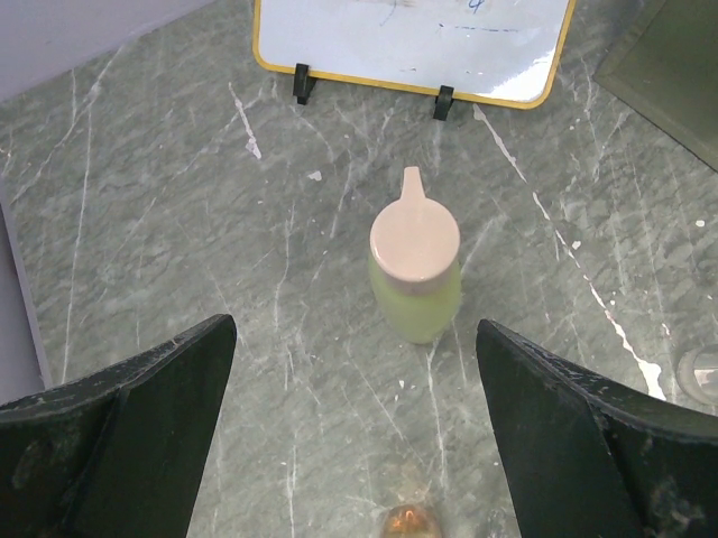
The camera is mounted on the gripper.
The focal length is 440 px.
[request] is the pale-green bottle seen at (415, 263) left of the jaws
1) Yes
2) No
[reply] 2
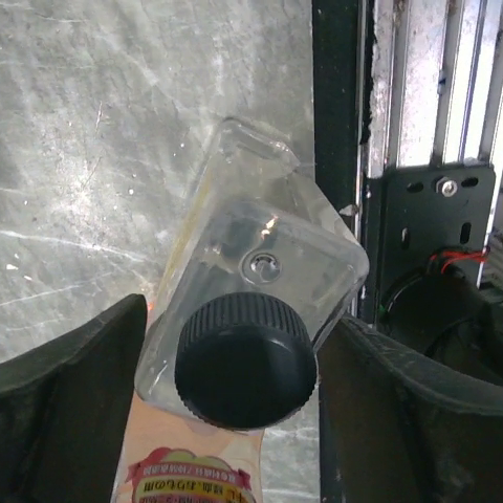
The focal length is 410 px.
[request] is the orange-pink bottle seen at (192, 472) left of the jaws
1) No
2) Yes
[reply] 2
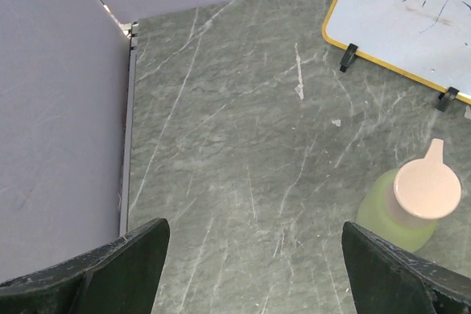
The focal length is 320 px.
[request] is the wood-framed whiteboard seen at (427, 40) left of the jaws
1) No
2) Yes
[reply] 1
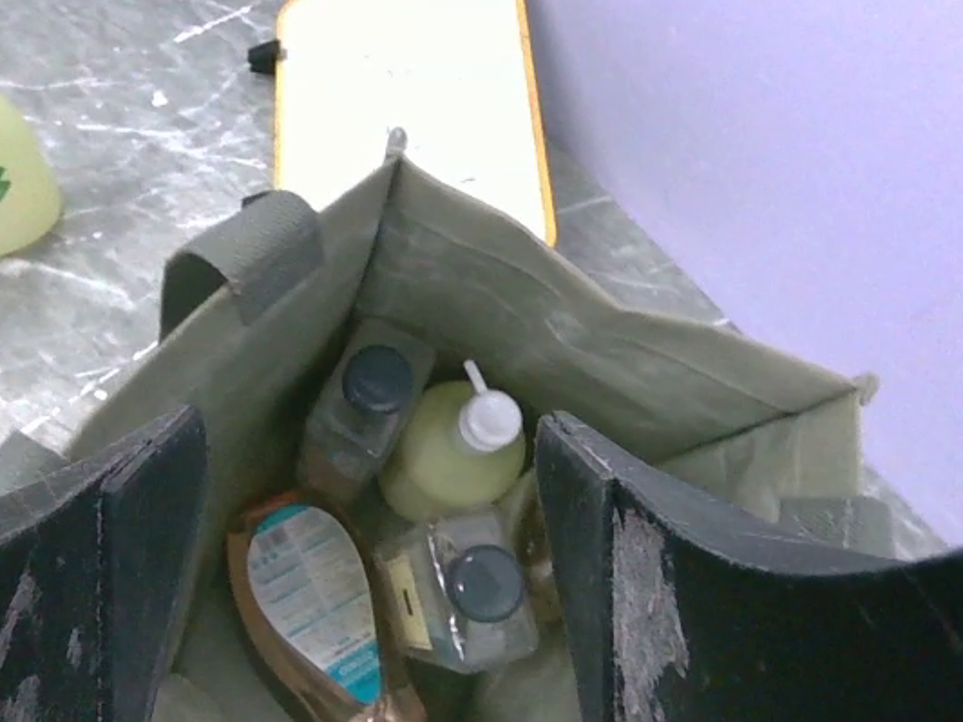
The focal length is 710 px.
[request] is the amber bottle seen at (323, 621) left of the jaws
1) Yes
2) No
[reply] 1
